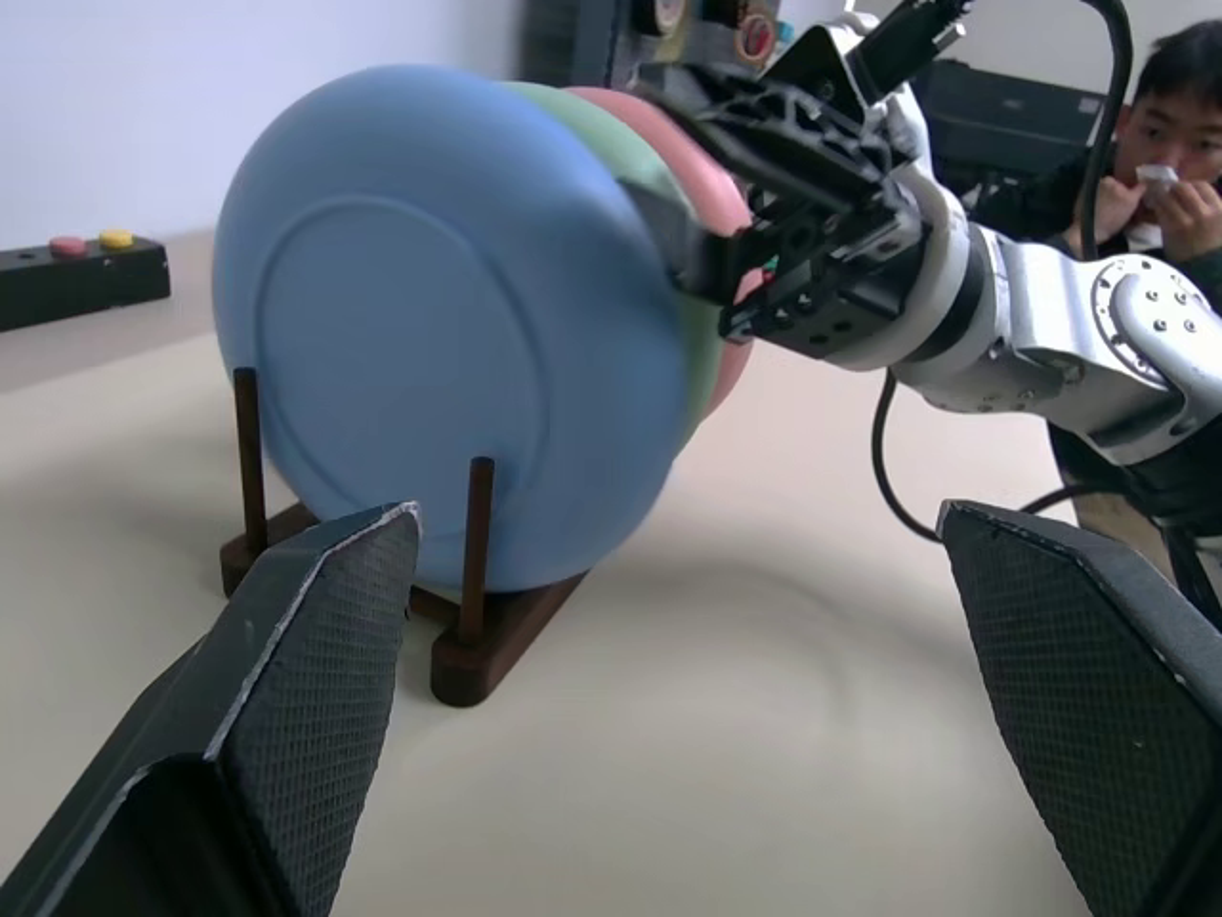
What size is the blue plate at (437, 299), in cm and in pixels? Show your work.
Physical size: about 17.3 cm
Opposite edges: (339, 81), (563, 577)
Apparent size = sqrt((563 - 339)^2 + (577 - 81)^2) = 544 px
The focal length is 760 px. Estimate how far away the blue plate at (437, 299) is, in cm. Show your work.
Distance from the camera = focal length * physical size / apparent size = 760 * 17.3 / 544 = 24.2 cm
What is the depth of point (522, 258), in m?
0.211
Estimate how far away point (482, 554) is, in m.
0.252
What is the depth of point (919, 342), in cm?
25.5
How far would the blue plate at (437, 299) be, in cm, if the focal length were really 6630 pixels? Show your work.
Distance from the camera = focal length * physical size / apparent size = 6630 * 17.3 / 544 = 210.8 cm
